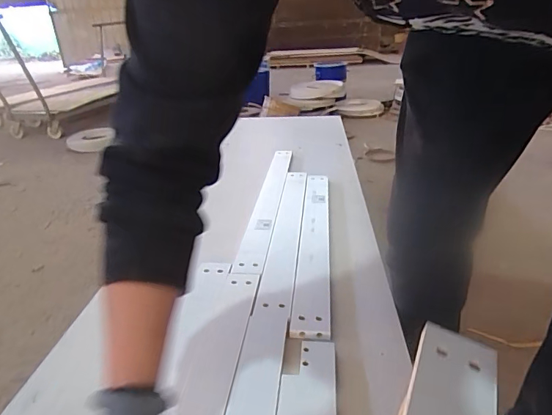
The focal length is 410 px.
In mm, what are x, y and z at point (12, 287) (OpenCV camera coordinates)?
(-909, 274, 1381)

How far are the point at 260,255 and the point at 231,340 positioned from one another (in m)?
0.280

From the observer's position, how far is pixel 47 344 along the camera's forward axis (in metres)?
1.122

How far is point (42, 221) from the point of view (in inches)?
73.48

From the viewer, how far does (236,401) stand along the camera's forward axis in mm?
561

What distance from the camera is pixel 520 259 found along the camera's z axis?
1537mm

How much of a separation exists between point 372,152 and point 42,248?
1752 mm

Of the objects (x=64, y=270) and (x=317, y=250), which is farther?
(x=64, y=270)

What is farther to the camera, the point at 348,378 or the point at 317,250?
the point at 317,250

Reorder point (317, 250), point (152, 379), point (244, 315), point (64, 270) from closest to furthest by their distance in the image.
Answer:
point (152, 379), point (244, 315), point (317, 250), point (64, 270)

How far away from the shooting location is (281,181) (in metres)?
1.393

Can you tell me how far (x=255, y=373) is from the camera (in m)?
0.609

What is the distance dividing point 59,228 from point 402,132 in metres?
1.693

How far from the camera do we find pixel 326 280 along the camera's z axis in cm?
82.8

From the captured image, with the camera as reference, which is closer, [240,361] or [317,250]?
[240,361]

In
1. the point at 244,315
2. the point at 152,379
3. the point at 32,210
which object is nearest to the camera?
the point at 152,379

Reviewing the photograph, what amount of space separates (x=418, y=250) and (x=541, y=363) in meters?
0.196

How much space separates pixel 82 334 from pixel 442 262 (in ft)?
1.981

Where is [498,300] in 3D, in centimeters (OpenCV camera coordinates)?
(81.2, 34.1, 151.3)

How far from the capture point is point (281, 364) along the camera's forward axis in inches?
24.55

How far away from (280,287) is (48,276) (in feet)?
3.403

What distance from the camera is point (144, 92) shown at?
0.345m

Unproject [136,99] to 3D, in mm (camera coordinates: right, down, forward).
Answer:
(-119, -92, 349)
